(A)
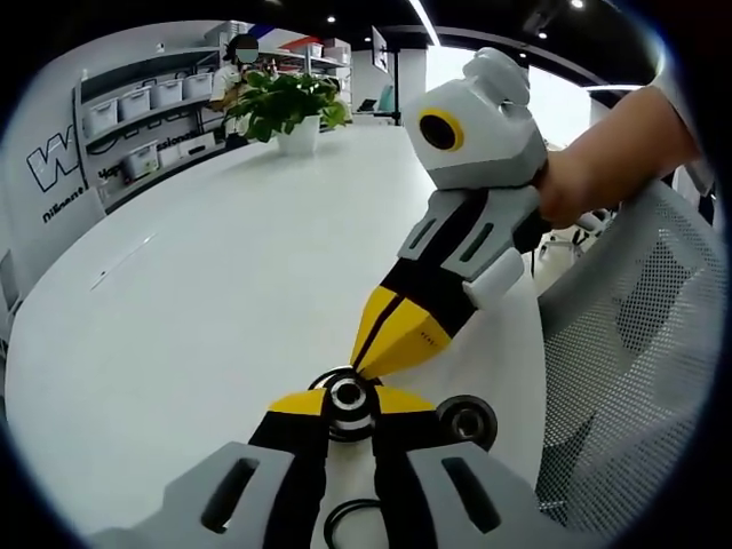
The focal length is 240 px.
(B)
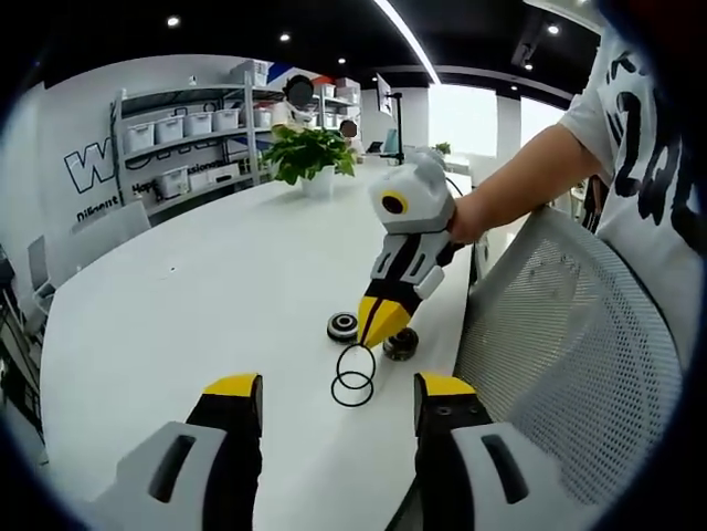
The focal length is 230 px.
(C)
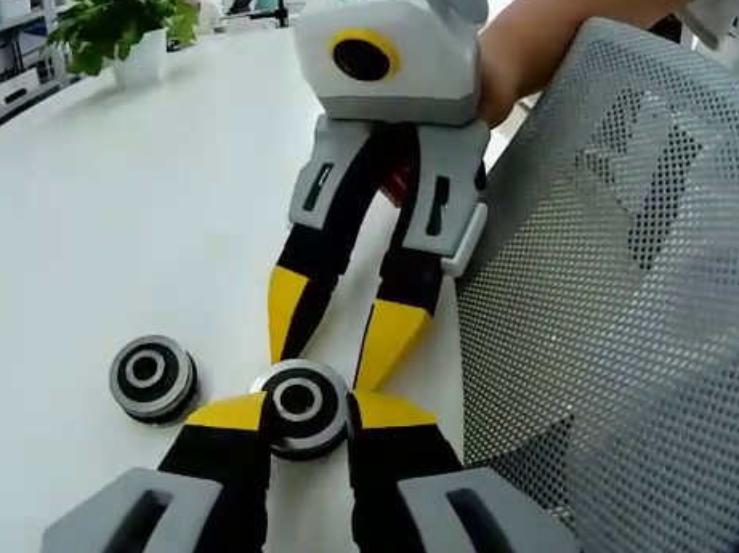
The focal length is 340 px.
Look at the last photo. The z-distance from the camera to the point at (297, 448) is 11.5 cm.
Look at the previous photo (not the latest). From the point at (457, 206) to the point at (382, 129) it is 517.1 cm.
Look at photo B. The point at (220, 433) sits 5.5 cm from the camera.
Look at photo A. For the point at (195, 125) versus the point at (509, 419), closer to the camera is the point at (509, 419).
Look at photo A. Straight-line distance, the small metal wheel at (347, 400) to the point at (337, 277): 12.5 cm.
